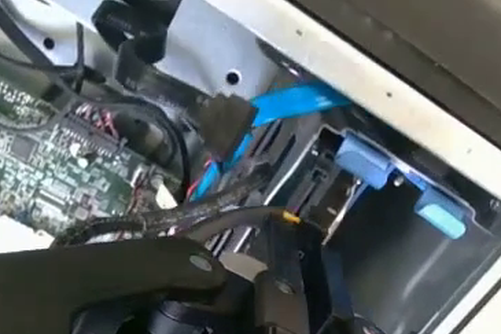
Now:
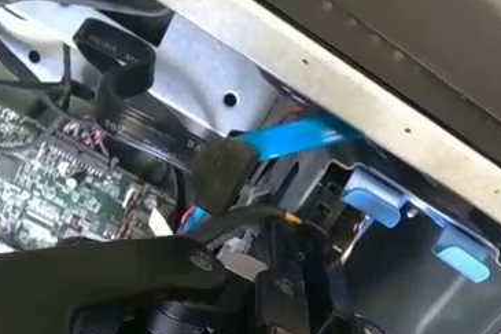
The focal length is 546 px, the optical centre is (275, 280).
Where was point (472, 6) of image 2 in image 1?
out of view
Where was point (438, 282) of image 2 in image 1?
[425, 245]
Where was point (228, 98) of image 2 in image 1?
[231, 76]
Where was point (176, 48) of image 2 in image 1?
[184, 31]
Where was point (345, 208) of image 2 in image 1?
[338, 173]
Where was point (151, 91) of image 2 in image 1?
[161, 66]
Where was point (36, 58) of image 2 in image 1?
[50, 45]
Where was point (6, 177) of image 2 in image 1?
[20, 158]
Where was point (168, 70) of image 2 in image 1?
[177, 50]
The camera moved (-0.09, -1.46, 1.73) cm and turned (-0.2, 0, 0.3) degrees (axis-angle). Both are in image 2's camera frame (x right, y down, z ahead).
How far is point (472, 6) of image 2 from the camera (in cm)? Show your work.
Same point in image 1: out of view, so can't triangulate
Estimated depth ≈ 11.3 cm
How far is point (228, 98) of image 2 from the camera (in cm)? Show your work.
Same point in image 1: (231, 76)
Lens distortion: small
Corrected for the turn = (231, 76) rotated by (0.2, 0, -0.3) degrees = (230, 74)
Disparity in y = 74 − 98 = -24 px
Pixels from centre = 74 − 280 = -206 px
Depth = (focal length × move down − pixels from centre × move ahead) ÷ disparity = (546 × (-1.46) − (-206) × 1.73) ÷ (-24) = (-797.16 − (-356.38)) ÷ (-24) = -440.78 ÷ (-24) = 18.4 cm
